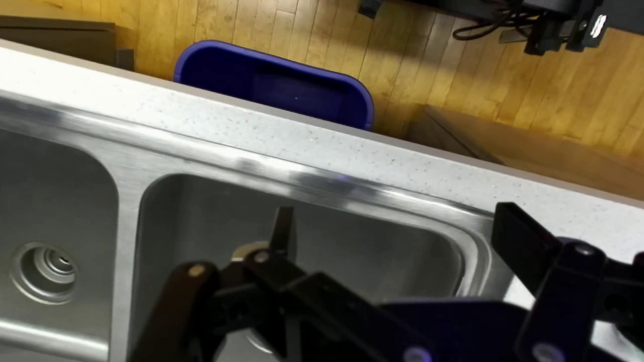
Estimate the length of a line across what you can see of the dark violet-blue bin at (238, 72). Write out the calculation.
Physical size ~ 37.1 cm
Edge pixels: (180, 57), (373, 106)
Size in the image = sqrt((373 - 180)**2 + (106 - 57)**2) = 199 px
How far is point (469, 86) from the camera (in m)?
1.17
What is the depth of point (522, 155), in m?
0.68
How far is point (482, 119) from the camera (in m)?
1.16
